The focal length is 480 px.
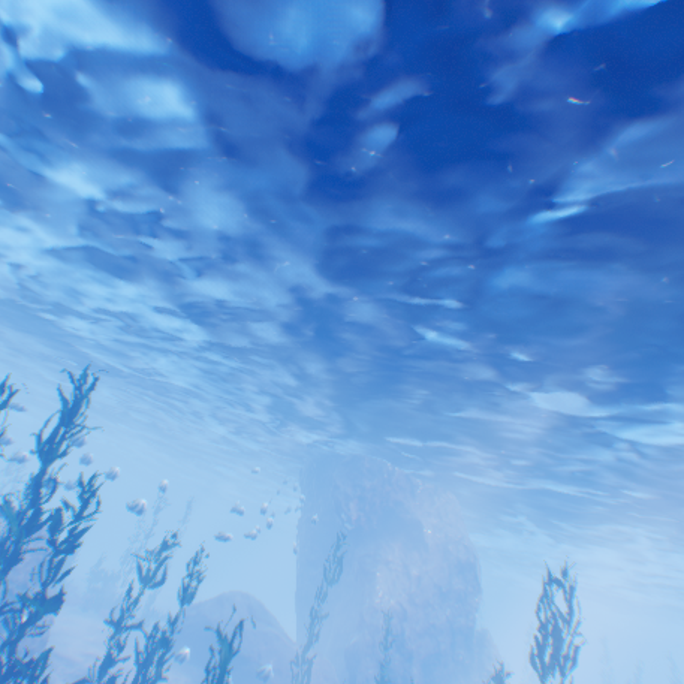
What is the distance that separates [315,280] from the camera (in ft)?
43.2

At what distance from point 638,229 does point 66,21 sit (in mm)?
10687

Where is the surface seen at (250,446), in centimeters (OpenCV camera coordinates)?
(-691, 781, 3533)

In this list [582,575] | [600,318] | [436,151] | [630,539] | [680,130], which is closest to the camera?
[680,130]

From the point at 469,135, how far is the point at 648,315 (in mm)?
6102

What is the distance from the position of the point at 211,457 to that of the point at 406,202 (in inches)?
1571

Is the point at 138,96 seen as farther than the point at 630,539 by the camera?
No

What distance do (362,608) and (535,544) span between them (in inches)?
792

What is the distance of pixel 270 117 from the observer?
8735mm

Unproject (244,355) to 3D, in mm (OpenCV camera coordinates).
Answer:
(-4054, 552, 19458)

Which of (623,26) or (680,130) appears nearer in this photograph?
(623,26)

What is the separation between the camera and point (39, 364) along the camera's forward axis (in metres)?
30.8

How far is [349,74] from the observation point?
764 centimetres

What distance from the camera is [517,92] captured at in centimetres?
727

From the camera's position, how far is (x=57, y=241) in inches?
593

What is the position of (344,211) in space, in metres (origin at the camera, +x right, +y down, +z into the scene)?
(0.03, -2.83, 10.45)

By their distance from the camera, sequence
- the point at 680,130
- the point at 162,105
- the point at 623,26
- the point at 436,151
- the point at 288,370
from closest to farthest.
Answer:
the point at 623,26 < the point at 680,130 < the point at 436,151 < the point at 162,105 < the point at 288,370

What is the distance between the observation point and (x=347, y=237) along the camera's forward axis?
440 inches

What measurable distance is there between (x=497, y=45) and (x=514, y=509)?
93.5 feet

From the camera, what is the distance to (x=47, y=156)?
37.2 feet

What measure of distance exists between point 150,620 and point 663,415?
102ft

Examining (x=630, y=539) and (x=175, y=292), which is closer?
(x=175, y=292)

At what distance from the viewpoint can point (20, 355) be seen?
98.7 ft
